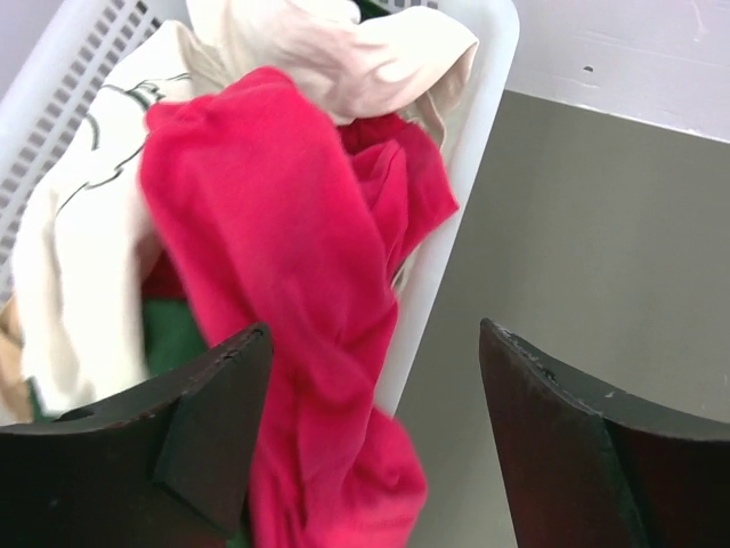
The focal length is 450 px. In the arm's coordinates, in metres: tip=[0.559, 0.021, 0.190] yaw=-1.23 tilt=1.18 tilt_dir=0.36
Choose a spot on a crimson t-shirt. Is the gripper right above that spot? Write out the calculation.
Crimson t-shirt: pixel (274, 228)
Going straight down, the gripper lands at: (379, 349)
Error right in the image ≈ -0.036 m
Error up in the image ≈ 0.037 m
Image right, in the arm's axes = (cos(yaw), sin(yaw)) = (cos(-1.23), sin(-1.23)) = (0.334, -0.942)
Image up, in the arm's axes = (-sin(yaw), cos(yaw)) = (0.942, 0.334)
Move = error right × image right + error up × image up = -0.036 × (0.334, -0.942) + 0.037 × (0.942, 0.334) = (0.023, 0.046) m
Goal = tip + move = (0.559, 0.021) + (0.023, 0.046) = (0.582, 0.067) m
Length of the move = √(0.023² + 0.046²) = 0.051 m
Lined up (within 0.02 m)? 0.051 ≥ 0.02, so no
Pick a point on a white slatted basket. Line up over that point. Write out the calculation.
White slatted basket: pixel (484, 69)
Going straight down, the gripper lands at: (379, 349)
Error right in the image ≈ 0.057 m
Error up in the image ≈ 0.148 m
Image right, in the arm's axes = (cos(yaw), sin(yaw)) = (cos(-1.23), sin(-1.23)) = (0.334, -0.942)
Image up, in the arm's axes = (-sin(yaw), cos(yaw)) = (0.942, 0.334)
Move = error right × image right + error up × image up = 0.057 × (0.334, -0.942) + 0.148 × (0.942, 0.334) = (0.158, -0.004) m
Goal = tip + move = (0.559, 0.021) + (0.158, -0.004) = (0.717, 0.017) m
Length of the move = √(0.158² + (-0.004)²) = 0.158 m
Lined up before the move (within 0.02 m)? 0.158 ≥ 0.02, so no
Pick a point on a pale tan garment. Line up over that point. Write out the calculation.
Pale tan garment: pixel (354, 46)
Going straight down, the gripper lands at: (379, 349)
Error right in the image ≈ -0.011 m
Error up in the image ≈ 0.150 m
Image right, in the arm's axes = (cos(yaw), sin(yaw)) = (cos(-1.23), sin(-1.23)) = (0.334, -0.942)
Image up, in the arm's axes = (-sin(yaw), cos(yaw)) = (0.942, 0.334)
Move = error right × image right + error up × image up = -0.011 × (0.334, -0.942) + 0.150 × (0.942, 0.334) = (0.138, 0.060) m
Goal = tip + move = (0.559, 0.021) + (0.138, 0.060) = (0.697, 0.081) m
Length of the move = √(0.138² + 0.060²) = 0.150 m
Lined up before the move (within 0.02 m)? 0.150 ≥ 0.02, so no
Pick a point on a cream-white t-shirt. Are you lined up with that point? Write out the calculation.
Cream-white t-shirt: pixel (80, 263)
Going straight down, the gripper lands at: (379, 349)
Error right in the image ≈ -0.124 m
Error up in the image ≈ 0.033 m
Image right, in the arm's axes = (cos(yaw), sin(yaw)) = (cos(-1.23), sin(-1.23)) = (0.334, -0.942)
Image up, in the arm's axes = (-sin(yaw), cos(yaw)) = (0.942, 0.334)
Move = error right × image right + error up × image up = -0.124 × (0.334, -0.942) + 0.033 × (0.942, 0.334) = (-0.010, 0.128) m
Goal = tip + move = (0.559, 0.021) + (-0.010, 0.128) = (0.549, 0.149) m
Length of the move = √((-0.010)² + 0.128²) = 0.128 m
Lined up (within 0.02 m)? 0.128 ≥ 0.02, so no
